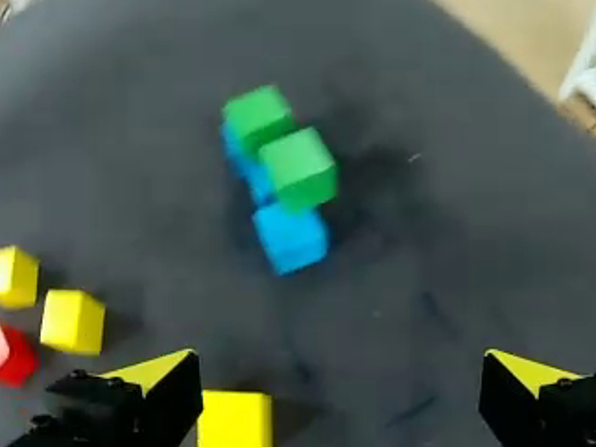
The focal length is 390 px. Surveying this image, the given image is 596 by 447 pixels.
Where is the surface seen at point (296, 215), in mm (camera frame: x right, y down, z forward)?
(-1, -5, 212)

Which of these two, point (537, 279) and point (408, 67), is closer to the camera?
point (537, 279)

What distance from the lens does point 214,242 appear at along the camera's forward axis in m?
0.244

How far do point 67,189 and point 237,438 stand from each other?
23.5 centimetres

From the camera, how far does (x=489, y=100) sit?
289 mm

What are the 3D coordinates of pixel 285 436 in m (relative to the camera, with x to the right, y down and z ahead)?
(-0.010, 0.112, 0.184)

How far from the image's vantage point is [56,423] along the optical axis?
6.0cm

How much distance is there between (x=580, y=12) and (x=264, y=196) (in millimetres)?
2451

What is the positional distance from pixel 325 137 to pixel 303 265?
0.103 metres

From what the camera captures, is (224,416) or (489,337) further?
(489,337)

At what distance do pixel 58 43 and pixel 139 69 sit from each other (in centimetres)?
19.3

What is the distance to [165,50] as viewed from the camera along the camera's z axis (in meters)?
0.356

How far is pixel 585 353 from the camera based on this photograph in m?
0.182

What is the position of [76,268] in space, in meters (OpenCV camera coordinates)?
(-0.157, 0.031, 0.243)

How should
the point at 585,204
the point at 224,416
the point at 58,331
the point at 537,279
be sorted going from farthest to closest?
the point at 585,204
the point at 537,279
the point at 58,331
the point at 224,416

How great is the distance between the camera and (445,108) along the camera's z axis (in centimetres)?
28.7

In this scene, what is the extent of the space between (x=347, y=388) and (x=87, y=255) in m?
0.193

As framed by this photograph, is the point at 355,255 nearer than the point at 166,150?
Yes

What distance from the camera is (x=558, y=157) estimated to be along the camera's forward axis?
255mm

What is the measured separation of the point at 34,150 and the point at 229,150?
21.6cm

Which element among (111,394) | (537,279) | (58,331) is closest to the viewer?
(111,394)

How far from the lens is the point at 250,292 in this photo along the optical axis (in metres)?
0.226

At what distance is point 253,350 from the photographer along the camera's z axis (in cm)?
20.9
